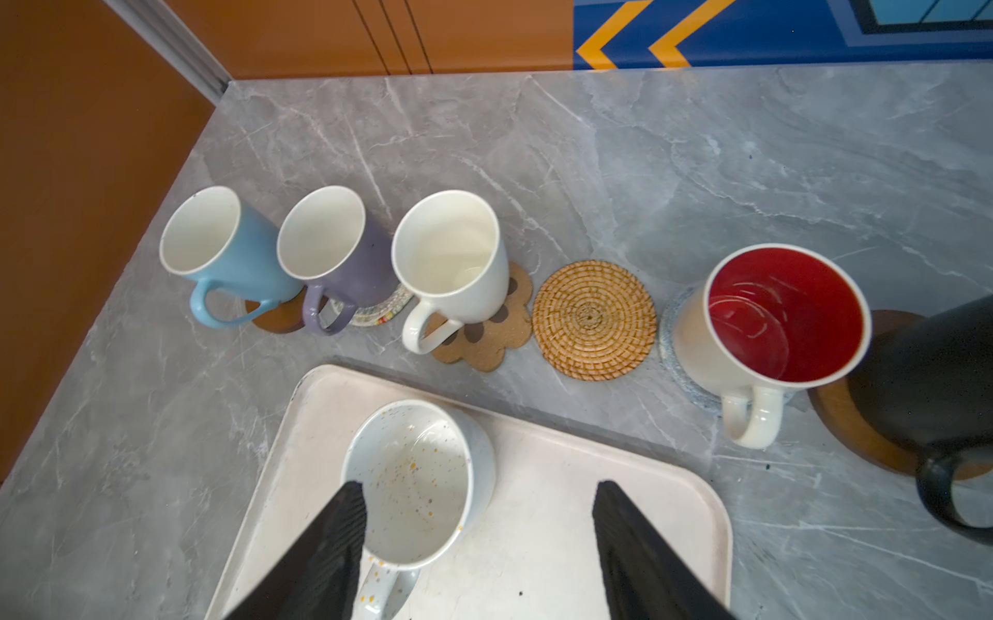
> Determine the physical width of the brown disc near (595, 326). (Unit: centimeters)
Approximately 10.7 centimeters.
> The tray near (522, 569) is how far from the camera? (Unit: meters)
Approximately 0.265 meters.
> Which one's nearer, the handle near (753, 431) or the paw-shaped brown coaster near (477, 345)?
The handle.
